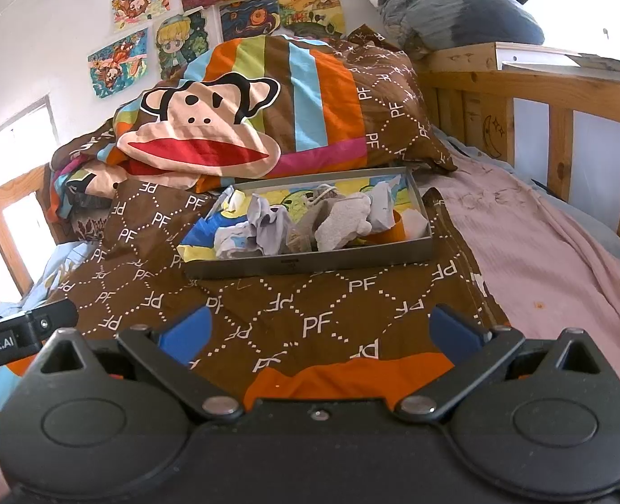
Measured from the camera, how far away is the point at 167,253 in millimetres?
557

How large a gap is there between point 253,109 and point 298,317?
56.4cm

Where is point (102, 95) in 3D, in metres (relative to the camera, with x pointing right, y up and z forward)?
(-1.260, 0.910, 1.550)

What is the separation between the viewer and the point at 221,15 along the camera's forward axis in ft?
4.599

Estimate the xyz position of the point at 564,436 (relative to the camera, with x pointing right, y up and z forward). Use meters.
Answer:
(0.044, -0.034, 0.039)

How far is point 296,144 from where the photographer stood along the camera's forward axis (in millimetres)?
728

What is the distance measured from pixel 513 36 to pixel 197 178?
3.910 ft

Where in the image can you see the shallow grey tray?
[307, 265]

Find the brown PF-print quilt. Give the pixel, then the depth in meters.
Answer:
[280,298], 0.395 meters

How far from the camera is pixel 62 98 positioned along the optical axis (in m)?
1.534

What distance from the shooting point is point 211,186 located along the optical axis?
74.4 cm

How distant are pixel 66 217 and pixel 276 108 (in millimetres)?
663

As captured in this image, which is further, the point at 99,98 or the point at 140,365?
the point at 99,98

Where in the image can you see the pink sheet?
(549,249)

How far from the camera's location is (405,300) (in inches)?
13.87

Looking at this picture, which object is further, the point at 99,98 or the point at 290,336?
the point at 99,98

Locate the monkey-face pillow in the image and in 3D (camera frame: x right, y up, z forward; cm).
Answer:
(199, 132), at (-26.1, 27.6, 71.5)

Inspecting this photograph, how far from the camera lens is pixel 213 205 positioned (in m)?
0.696

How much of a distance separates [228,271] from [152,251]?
216 millimetres

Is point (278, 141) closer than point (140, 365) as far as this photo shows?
No

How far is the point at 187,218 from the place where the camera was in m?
0.652
